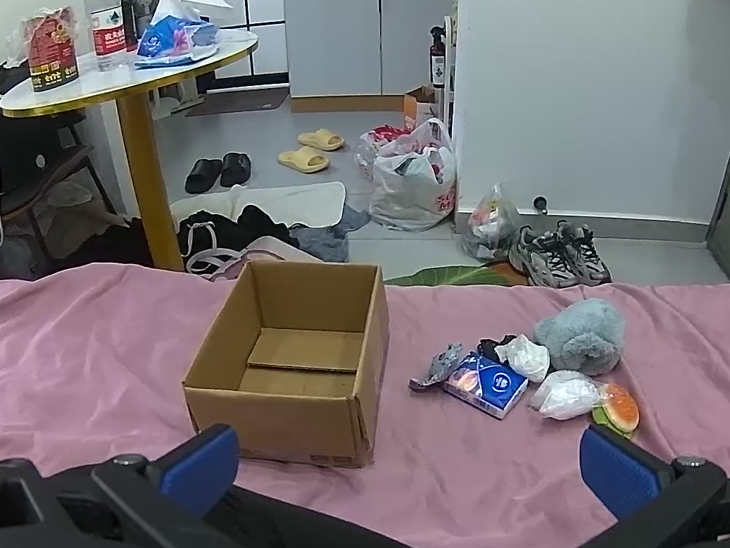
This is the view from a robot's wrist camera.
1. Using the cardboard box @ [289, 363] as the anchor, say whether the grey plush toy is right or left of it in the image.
Right
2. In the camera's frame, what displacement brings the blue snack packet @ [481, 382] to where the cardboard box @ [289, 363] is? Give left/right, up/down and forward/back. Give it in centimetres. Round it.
Left by 20 centimeters, up by 1 centimeter, forward by 4 centimeters
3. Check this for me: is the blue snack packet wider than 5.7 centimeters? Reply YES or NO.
YES
